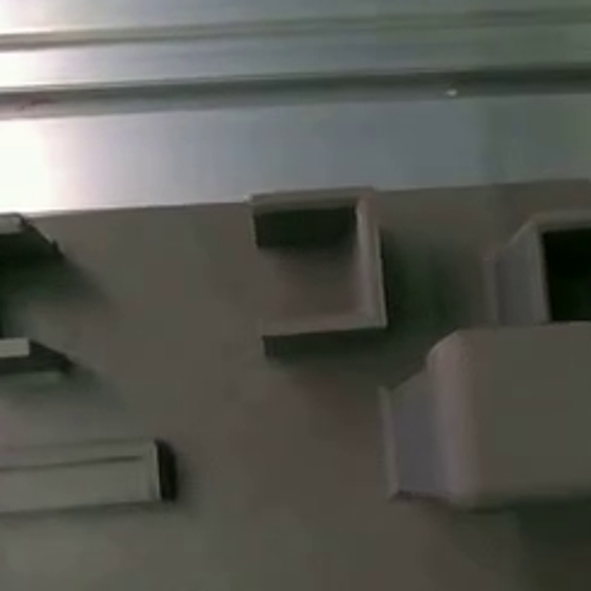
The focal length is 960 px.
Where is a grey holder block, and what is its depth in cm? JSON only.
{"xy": [510, 418], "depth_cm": 14.9}
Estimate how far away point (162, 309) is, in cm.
28.7
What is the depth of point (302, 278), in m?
0.287
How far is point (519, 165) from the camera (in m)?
0.297
